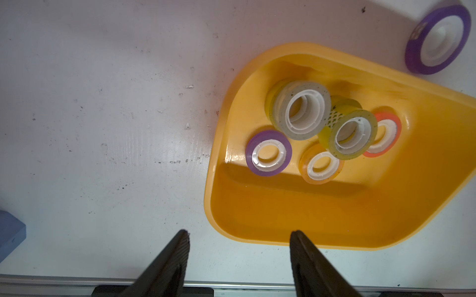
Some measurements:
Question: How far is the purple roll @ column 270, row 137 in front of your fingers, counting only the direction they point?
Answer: 0.103 meters

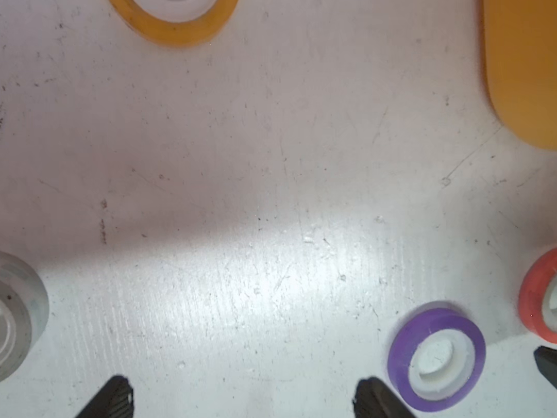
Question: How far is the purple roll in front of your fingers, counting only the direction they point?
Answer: 0.072 meters

